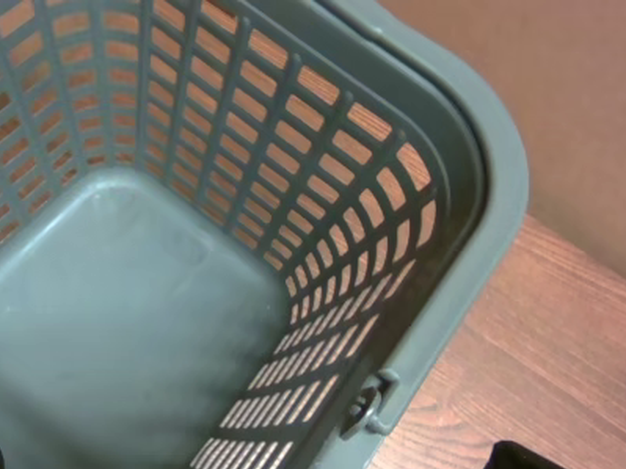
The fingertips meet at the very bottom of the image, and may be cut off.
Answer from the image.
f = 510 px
- Along the approach direction, how far is the grey plastic lattice basket at 126,221 past the fingertips? Give it in mm.
- 375 mm
- Is the grey plastic lattice basket at 126,221 positioned to the left or right of the gripper in this frame?
- Left
